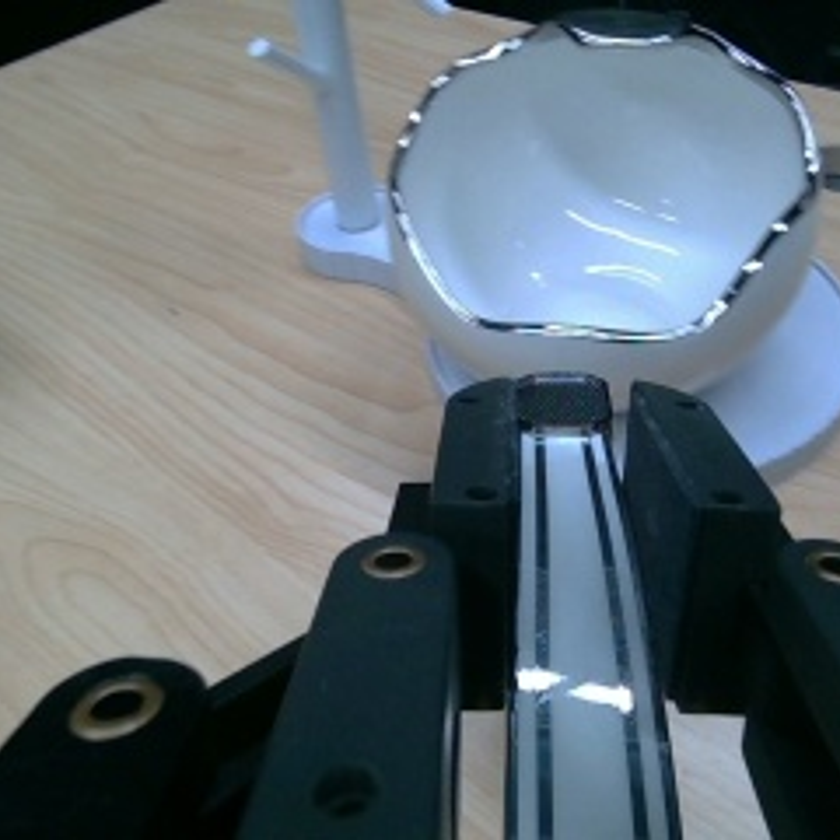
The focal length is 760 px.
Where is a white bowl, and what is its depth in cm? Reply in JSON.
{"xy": [607, 176], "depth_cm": 29.5}
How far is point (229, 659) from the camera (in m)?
0.23
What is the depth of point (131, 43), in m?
0.56
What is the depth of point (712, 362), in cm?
22.3
